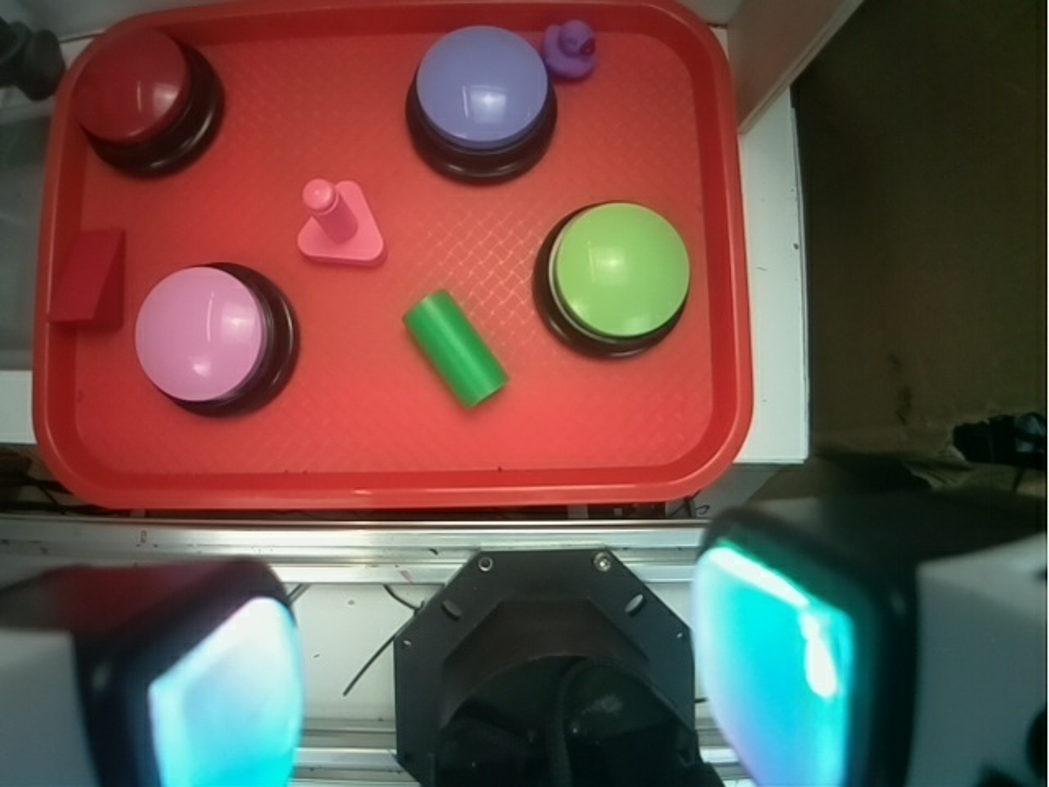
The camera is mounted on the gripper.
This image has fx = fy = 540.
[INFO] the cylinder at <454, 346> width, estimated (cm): 2.8
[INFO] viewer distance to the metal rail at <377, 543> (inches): 11.2
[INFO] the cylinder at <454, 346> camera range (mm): 274
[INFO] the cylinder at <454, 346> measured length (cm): 6.1
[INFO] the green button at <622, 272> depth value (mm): 267
